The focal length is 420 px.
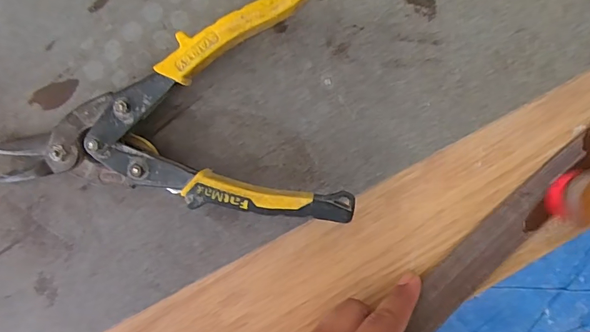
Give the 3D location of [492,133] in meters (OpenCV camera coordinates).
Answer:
(0.129, -0.021, 0.288)

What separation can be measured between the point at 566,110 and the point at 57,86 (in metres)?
0.339

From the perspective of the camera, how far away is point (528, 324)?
94.3cm

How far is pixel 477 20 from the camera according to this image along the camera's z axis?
281 mm

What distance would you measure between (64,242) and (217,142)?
132 millimetres

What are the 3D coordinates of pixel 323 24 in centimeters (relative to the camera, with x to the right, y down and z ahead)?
(1.8, -9.1, 27.9)

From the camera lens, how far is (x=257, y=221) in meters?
0.288

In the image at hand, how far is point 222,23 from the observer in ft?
0.815

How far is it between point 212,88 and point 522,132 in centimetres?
20.6

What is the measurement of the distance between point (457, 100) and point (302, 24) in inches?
4.44

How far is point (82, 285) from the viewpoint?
29.2cm

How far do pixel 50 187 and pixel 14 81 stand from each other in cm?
7.8

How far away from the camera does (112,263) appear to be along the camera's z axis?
291mm

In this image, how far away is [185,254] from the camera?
0.292m

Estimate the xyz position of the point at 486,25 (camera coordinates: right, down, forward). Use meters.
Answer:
(0.121, -0.089, 0.282)

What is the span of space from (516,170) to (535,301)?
0.798m

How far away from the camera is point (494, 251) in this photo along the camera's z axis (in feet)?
0.946

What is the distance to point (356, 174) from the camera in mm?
288
